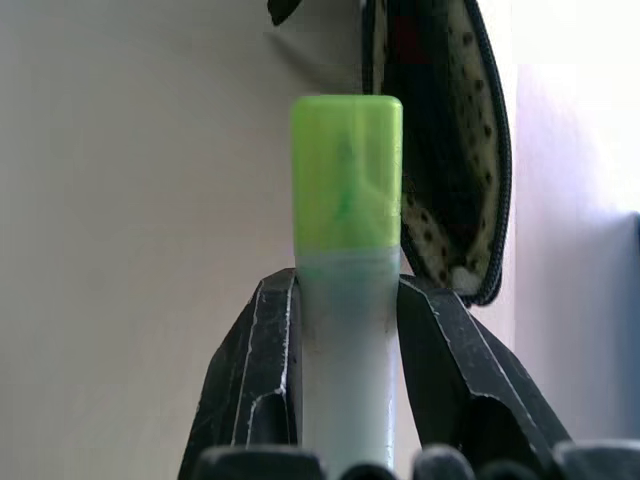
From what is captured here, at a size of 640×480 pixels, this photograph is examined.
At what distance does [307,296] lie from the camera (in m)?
0.09

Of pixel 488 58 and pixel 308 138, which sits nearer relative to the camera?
pixel 308 138

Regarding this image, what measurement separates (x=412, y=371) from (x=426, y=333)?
0.01 metres

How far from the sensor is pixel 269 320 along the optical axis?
7.2 centimetres

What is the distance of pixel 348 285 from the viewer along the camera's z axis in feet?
0.29

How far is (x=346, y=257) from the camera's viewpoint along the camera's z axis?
0.290 ft

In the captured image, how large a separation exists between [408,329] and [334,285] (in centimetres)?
1.9

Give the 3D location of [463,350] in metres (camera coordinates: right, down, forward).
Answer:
(0.024, 0.018, 0.065)

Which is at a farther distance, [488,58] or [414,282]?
[488,58]

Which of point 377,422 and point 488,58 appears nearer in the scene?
point 377,422

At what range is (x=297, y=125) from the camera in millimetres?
86

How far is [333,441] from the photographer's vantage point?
0.10 meters

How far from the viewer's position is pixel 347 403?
9.5 cm

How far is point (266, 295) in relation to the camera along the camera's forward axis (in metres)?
0.08

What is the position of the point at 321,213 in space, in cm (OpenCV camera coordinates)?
(0.1, -0.6, 8.7)

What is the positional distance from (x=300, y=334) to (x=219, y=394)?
0.03 m

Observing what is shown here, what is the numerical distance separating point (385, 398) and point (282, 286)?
39 mm

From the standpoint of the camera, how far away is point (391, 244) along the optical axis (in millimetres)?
91

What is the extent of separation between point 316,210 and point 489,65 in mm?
114

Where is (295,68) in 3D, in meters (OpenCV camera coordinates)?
(-0.010, -0.084, 0.191)
